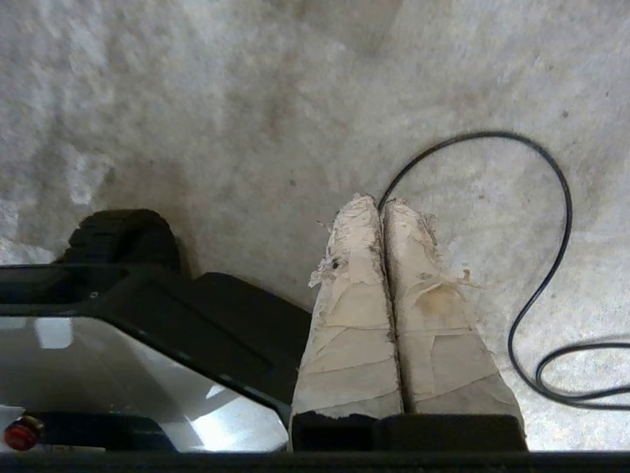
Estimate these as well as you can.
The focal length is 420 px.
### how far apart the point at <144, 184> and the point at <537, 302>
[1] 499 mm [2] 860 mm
[1] 499 mm

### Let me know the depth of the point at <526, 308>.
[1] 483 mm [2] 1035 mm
[1] 483 mm

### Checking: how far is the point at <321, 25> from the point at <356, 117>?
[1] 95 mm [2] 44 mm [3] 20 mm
[1] 95 mm

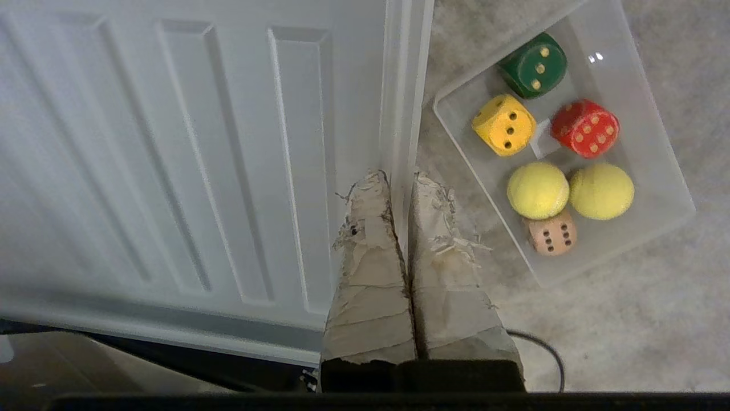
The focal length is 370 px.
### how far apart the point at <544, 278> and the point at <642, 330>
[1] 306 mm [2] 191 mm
[2] 191 mm

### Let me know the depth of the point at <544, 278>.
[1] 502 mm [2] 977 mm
[1] 502 mm

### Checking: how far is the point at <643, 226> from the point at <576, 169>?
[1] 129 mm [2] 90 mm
[1] 129 mm

